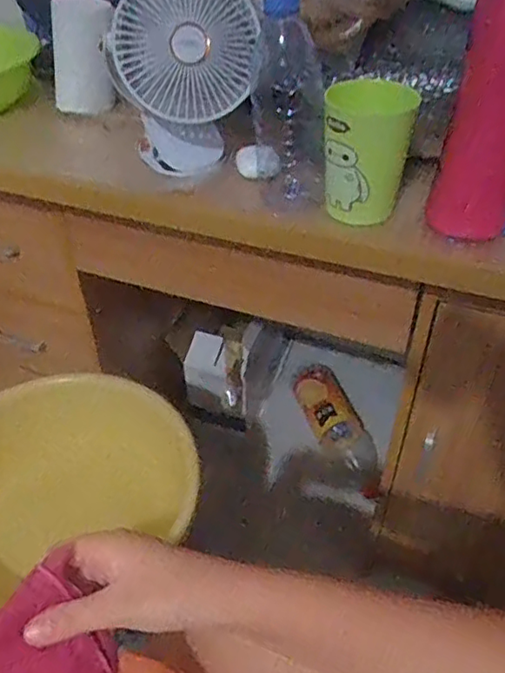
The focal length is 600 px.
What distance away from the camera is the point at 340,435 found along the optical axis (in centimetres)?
129.3

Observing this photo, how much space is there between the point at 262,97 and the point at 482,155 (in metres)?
0.256

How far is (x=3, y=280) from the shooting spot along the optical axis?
950 millimetres

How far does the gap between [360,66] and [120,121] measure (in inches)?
11.73

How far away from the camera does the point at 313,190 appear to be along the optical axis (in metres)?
0.591

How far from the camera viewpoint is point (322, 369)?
135.3cm

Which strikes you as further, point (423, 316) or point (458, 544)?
point (458, 544)

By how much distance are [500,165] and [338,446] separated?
2.503 feet

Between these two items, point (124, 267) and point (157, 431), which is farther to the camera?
point (157, 431)

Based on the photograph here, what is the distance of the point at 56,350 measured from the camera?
104.8cm

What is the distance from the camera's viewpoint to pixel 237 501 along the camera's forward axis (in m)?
1.283

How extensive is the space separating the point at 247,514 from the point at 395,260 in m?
0.835

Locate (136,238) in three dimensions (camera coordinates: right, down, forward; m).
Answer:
(-0.144, -0.122, 0.743)

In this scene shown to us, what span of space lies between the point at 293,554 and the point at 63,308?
709mm

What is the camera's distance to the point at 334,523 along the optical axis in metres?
1.237

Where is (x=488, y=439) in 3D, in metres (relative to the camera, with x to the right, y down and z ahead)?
(0.305, 0.133, 0.793)

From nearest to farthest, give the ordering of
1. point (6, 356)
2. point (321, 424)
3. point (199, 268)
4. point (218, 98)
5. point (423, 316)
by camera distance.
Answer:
point (218, 98), point (423, 316), point (199, 268), point (6, 356), point (321, 424)

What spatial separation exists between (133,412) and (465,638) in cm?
60.3

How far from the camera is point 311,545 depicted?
1.264 meters

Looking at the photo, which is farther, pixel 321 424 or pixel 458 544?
pixel 321 424

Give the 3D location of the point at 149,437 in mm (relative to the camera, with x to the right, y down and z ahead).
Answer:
(-154, 152, 910)

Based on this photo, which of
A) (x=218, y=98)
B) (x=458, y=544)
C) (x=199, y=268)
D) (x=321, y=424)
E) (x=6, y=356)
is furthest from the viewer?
(x=321, y=424)

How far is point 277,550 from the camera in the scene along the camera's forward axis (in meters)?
1.276
